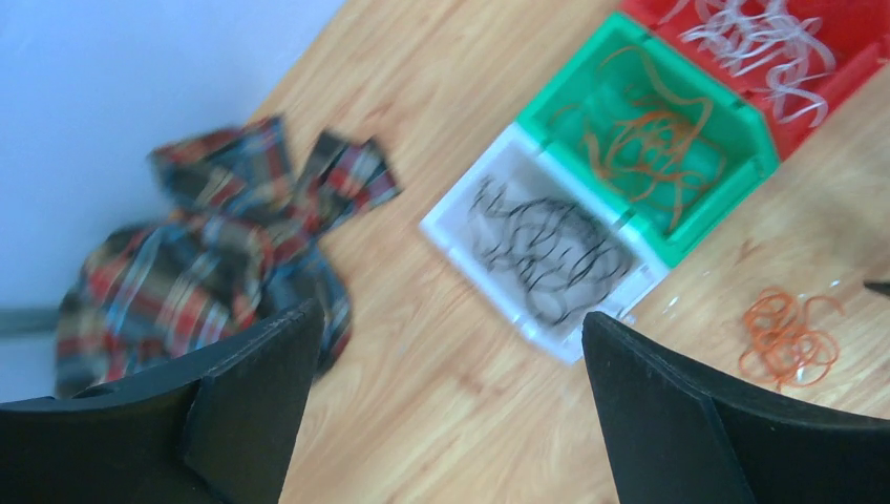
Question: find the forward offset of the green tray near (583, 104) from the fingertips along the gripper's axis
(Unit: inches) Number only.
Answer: 12.5

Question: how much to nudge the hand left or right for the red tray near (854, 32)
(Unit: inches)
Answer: 12.3 to the right

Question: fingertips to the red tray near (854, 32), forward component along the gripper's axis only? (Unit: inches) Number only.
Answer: 11.3

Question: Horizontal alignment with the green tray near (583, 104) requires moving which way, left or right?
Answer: right

